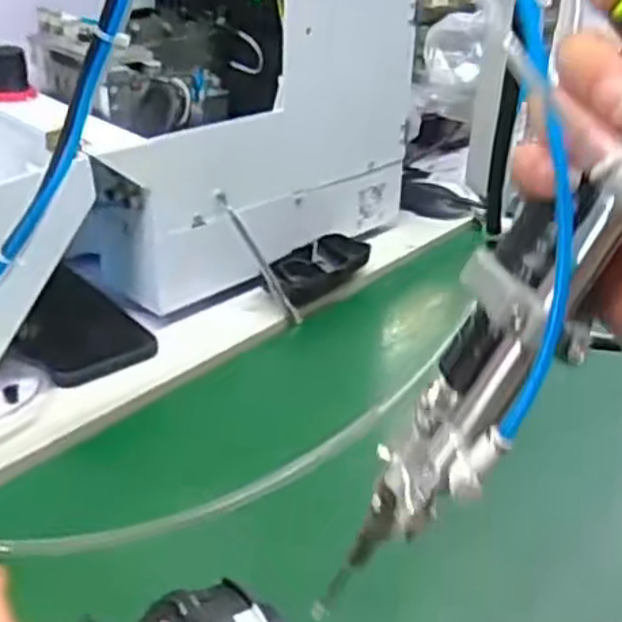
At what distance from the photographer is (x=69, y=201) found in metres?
0.566

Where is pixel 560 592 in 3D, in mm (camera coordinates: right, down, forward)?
(151, 169, 480)

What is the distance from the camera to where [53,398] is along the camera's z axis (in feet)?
1.928

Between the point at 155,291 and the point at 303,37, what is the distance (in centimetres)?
23.6

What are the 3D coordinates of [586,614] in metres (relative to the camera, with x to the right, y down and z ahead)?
(0.162, 0.178, 0.468)

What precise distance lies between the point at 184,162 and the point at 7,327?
6.48 inches

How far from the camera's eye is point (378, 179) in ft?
2.614

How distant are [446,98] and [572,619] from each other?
63.1cm

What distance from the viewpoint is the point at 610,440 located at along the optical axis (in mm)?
521

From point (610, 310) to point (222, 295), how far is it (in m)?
0.471

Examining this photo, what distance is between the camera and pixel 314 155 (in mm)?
725

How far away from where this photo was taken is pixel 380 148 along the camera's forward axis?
77.9 centimetres

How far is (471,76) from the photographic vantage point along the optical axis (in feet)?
2.949

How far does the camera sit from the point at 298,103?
681 mm

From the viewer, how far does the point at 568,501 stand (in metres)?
0.509

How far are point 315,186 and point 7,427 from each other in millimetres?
324

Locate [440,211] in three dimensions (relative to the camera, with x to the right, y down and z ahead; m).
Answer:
(0.144, -0.110, 0.876)

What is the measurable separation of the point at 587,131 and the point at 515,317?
5.9 centimetres
